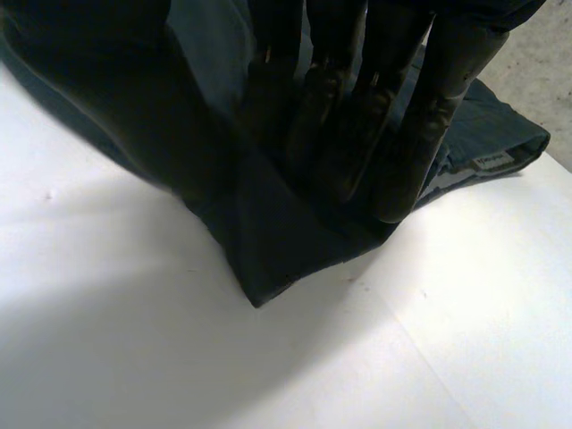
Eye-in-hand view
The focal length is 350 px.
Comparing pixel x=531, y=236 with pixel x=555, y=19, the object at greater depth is pixel x=555, y=19.
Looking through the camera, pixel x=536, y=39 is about 20.8 in away.
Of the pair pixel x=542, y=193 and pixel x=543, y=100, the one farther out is pixel x=543, y=100.
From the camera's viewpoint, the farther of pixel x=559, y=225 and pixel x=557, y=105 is pixel x=557, y=105.
